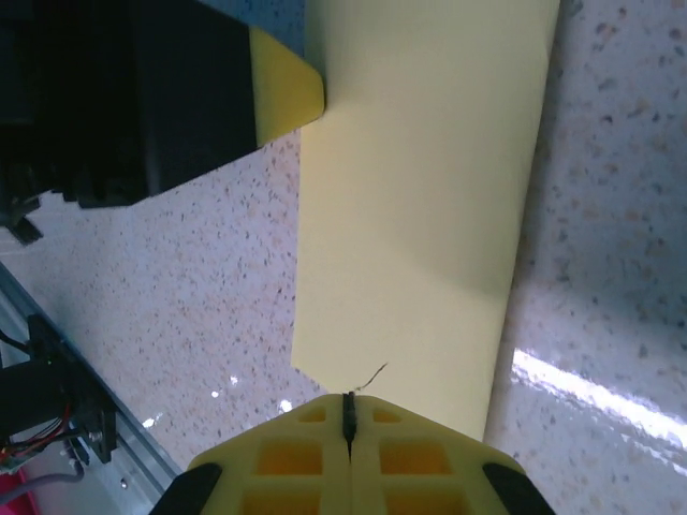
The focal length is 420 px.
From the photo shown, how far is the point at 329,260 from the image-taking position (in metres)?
0.172

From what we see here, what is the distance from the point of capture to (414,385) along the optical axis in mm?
156

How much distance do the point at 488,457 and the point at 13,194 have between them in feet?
0.365

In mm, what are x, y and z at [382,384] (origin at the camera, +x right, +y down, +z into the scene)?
(15, 48, 165)

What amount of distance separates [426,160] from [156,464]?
0.325m

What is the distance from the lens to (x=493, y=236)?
12.7 cm

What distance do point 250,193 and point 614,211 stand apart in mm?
146

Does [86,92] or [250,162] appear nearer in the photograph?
[86,92]

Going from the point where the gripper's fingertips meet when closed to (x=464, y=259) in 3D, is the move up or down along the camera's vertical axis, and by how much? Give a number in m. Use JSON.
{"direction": "up", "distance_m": 0.035}

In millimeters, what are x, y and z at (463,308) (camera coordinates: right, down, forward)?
(39, 15, 138)

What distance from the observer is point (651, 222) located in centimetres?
10.2

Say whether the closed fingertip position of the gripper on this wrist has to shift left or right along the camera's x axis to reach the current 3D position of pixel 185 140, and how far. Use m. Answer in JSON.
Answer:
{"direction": "left", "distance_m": 0.048}

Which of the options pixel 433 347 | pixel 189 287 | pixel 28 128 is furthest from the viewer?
pixel 189 287

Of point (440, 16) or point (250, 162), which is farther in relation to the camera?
point (250, 162)

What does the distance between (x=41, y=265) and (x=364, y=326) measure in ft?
1.399

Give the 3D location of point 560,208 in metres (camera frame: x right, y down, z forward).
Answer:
(0.059, -0.015, 0.114)

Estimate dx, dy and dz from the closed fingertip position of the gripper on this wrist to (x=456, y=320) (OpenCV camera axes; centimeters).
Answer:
(3.6, -1.5, 4.7)

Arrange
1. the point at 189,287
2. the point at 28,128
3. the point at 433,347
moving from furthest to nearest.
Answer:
the point at 189,287 → the point at 433,347 → the point at 28,128

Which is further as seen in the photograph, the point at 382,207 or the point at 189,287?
the point at 189,287

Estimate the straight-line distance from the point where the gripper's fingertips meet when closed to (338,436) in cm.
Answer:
2.2

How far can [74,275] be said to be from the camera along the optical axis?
37.6cm

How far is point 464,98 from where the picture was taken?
0.412ft

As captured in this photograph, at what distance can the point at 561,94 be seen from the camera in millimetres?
109

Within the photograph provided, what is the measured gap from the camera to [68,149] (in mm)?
118

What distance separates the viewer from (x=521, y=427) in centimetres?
13.2

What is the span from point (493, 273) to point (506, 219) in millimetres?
17

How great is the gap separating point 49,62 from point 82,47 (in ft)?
0.048
